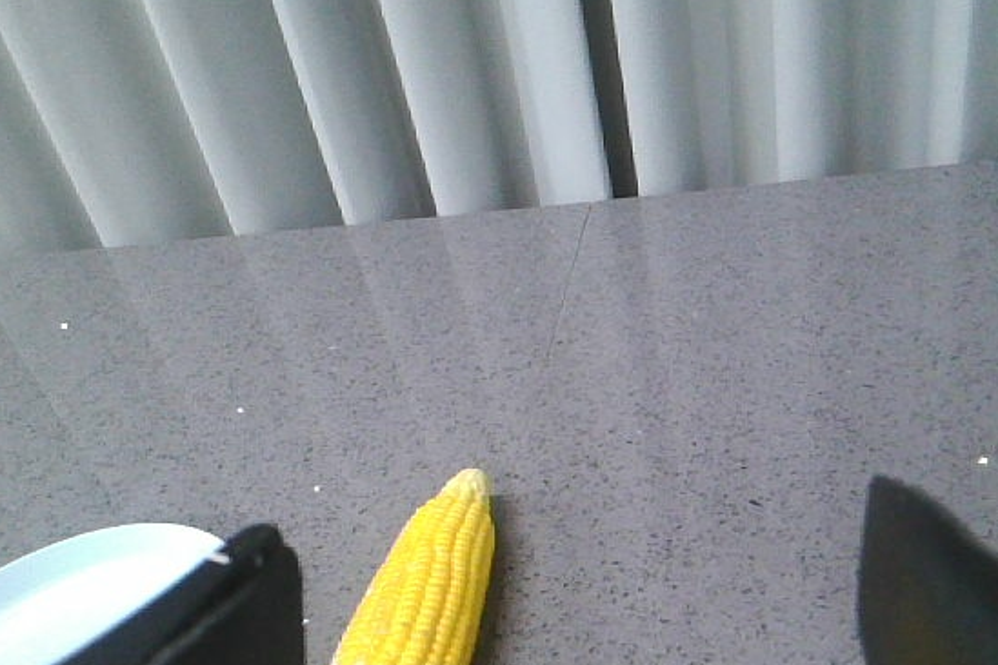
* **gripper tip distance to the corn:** 23.2 centimetres.
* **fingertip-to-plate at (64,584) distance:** 41.8 centimetres.
